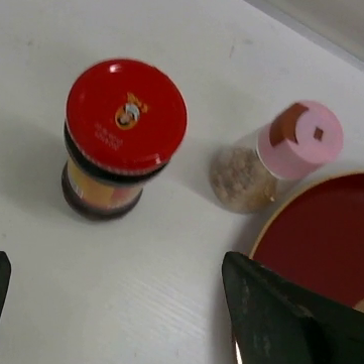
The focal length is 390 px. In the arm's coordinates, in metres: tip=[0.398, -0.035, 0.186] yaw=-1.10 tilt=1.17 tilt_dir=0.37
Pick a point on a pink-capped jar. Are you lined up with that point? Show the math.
Pink-capped jar: pixel (280, 151)
Going straight down, the gripper lands at: (73, 296)
Error right in the picture ≈ 0.126 m
Error up in the picture ≈ 0.089 m
Picture right, in the arm's axes = (cos(yaw), sin(yaw)) = (cos(-1.10), sin(-1.10)) = (0.454, -0.891)
Picture up, in the arm's axes = (-sin(yaw), cos(yaw)) = (0.891, 0.454)
Move = error right × picture right + error up × picture up = 0.126 × (0.454, -0.891) + 0.089 × (0.891, 0.454) = (0.137, -0.072) m
New position = tip + move = (0.398, -0.035) + (0.137, -0.072) = (0.535, -0.107) m
Distance to move = √(0.137² + (-0.072)²) = 0.155 m
Lined up (within 0.02 m)? 0.155 ≥ 0.02, so no
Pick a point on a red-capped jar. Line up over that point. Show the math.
Red-capped jar: pixel (125, 136)
Going straight down, the gripper lands at: (73, 296)
Error right in the picture ≈ 0.013 m
Error up in the picture ≈ 0.071 m
Picture right, in the arm's axes = (cos(yaw), sin(yaw)) = (cos(-1.10), sin(-1.10)) = (0.454, -0.891)
Picture up, in the arm's axes = (-sin(yaw), cos(yaw)) = (0.891, 0.454)
Move = error right × picture right + error up × picture up = 0.013 × (0.454, -0.891) + 0.071 × (0.891, 0.454) = (0.069, 0.021) m
New position = tip + move = (0.398, -0.035) + (0.069, 0.021) = (0.467, -0.014) m
Distance to move = √(0.069² + 0.021²) = 0.072 m
Already lined up (within 0.02 m)? 0.072 ≥ 0.02, so no
